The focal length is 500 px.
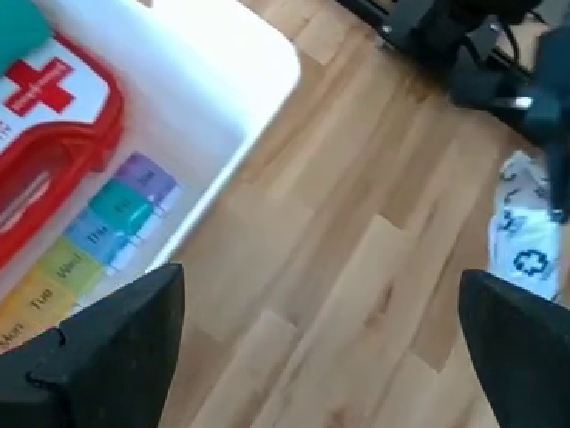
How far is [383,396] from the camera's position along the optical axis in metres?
0.458

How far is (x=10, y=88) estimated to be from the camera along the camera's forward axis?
0.365 meters

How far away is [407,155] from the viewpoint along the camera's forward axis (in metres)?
0.546

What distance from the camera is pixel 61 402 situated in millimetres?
58

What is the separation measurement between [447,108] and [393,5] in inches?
5.64

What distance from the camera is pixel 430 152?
1.824 feet

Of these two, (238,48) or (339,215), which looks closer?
(238,48)

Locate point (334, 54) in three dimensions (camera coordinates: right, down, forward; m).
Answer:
(0.056, -0.179, 0.561)

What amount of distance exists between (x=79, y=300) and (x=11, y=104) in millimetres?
156

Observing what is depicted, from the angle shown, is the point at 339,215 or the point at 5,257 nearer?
the point at 5,257

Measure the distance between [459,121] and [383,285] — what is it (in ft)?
0.740

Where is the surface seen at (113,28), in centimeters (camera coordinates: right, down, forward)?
(-12.3, -13.4, 35.7)

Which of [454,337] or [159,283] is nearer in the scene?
[159,283]

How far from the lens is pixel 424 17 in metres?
0.566

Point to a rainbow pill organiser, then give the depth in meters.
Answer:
[104,234], 0.414 meters

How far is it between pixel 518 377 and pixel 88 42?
0.387 metres

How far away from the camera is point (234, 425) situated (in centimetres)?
41.5

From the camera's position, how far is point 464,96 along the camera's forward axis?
1.278ft
